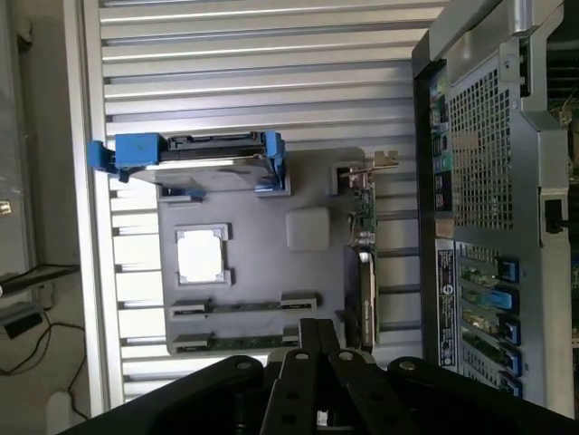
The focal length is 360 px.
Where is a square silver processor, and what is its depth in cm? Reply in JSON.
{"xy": [200, 242], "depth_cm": 35.8}
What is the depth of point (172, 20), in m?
0.377
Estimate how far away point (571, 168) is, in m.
0.350
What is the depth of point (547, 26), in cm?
21.8
